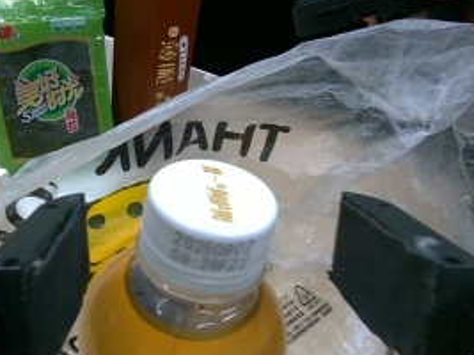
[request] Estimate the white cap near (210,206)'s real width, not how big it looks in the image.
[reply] 2.8 centimetres
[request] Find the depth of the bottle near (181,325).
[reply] 8.9 centimetres
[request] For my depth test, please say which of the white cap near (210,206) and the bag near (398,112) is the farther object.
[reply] the bag
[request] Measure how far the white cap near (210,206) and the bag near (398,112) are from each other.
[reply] 18.5 centimetres
